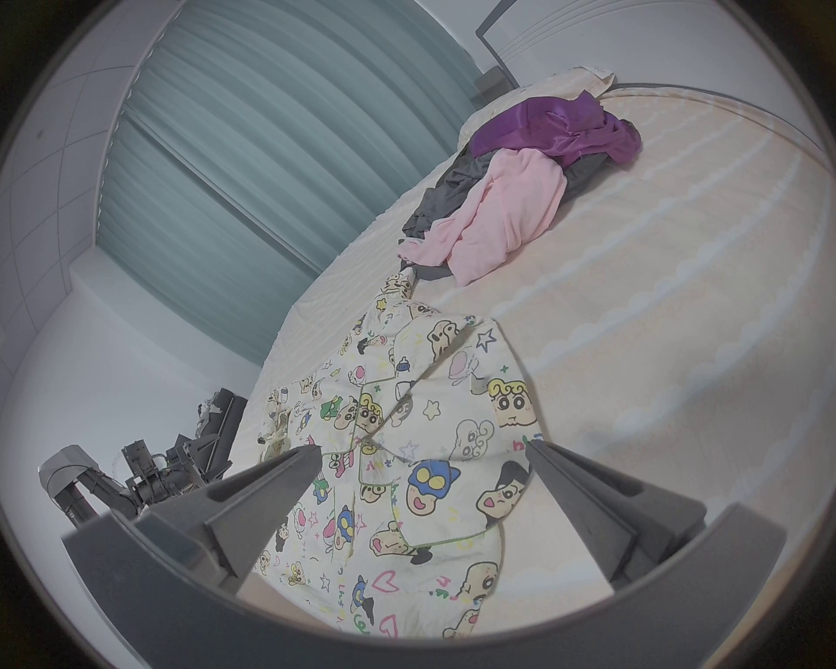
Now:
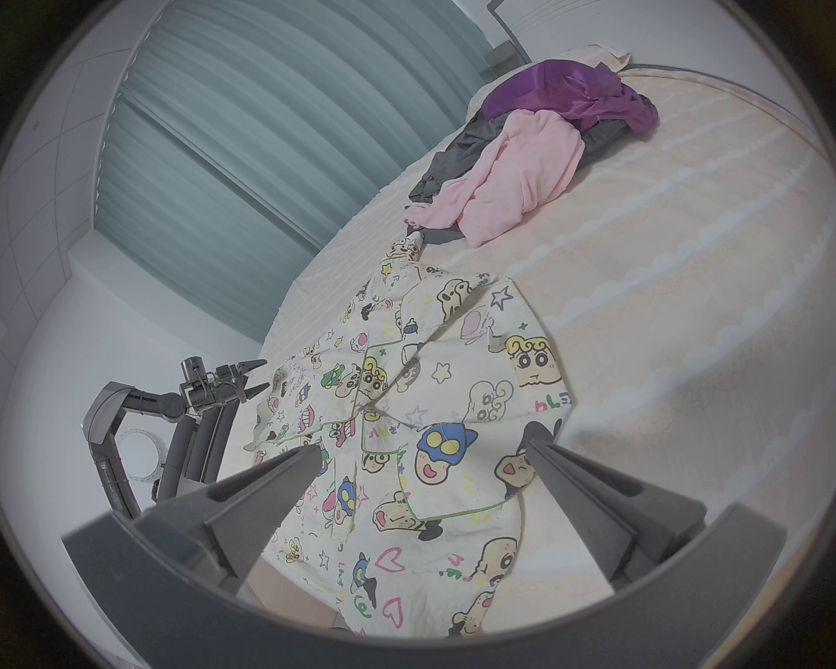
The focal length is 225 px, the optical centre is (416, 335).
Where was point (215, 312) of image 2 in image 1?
[214, 334]
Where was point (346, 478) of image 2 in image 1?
[345, 507]
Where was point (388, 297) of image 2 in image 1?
[382, 333]
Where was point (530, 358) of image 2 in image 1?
[508, 401]
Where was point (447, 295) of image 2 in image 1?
[436, 336]
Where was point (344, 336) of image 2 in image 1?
[341, 368]
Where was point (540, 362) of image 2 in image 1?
[517, 405]
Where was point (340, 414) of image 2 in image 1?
[339, 445]
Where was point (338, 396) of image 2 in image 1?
[337, 428]
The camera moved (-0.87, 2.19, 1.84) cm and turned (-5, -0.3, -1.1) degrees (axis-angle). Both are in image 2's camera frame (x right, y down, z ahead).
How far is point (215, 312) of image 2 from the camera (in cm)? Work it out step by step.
In image 1: (214, 334)
Lens distortion: too large to triangulate
Depth ≈ 194.5 cm
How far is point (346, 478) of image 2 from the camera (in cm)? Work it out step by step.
In image 1: (345, 507)
Lens distortion: too large to triangulate
Depth ≈ 21.6 cm
